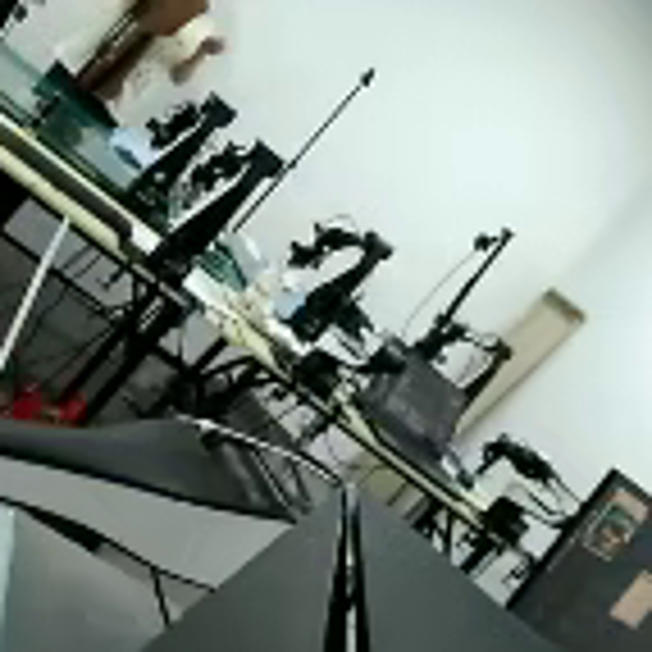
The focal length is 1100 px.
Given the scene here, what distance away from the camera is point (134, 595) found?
1.304m

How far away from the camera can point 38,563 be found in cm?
117.9

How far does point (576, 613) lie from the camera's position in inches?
61.78

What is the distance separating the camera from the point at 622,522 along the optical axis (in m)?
1.577

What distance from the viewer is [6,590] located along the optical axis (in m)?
1.080

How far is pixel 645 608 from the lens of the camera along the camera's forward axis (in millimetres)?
1621

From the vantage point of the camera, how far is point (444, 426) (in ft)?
13.227

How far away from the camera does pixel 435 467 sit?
403.1 centimetres
